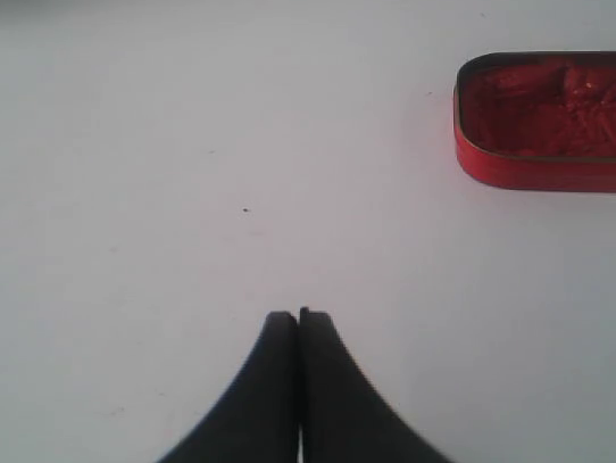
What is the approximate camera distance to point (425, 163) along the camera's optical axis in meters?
0.33

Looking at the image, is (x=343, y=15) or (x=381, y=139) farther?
(x=343, y=15)

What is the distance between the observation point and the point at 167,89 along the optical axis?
0.40m

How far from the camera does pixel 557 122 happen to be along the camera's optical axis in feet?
1.08

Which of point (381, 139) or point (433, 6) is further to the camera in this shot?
point (433, 6)

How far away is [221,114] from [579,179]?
222mm

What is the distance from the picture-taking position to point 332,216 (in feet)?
1.01

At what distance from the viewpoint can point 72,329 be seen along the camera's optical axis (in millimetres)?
274

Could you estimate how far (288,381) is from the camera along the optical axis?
0.09 m

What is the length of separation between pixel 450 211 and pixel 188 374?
0.16m

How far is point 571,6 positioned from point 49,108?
0.39 metres

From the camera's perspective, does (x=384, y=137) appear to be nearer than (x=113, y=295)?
No

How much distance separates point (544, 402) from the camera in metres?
0.23

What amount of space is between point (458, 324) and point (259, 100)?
20.8 cm

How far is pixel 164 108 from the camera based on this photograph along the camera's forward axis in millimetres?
386

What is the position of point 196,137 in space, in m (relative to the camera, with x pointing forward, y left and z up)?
(0.363, 0.074, 0.062)

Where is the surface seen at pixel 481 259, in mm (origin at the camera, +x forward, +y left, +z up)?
(281, -85, -14)

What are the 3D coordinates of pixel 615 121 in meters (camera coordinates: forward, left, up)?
(0.322, -0.173, 0.063)

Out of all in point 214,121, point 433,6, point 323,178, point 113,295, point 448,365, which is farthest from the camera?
point 433,6

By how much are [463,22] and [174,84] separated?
8.74 inches

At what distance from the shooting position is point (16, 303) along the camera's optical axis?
0.945 ft

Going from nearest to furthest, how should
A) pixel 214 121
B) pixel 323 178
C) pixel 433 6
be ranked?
pixel 323 178
pixel 214 121
pixel 433 6

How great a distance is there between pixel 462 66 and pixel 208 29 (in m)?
0.21
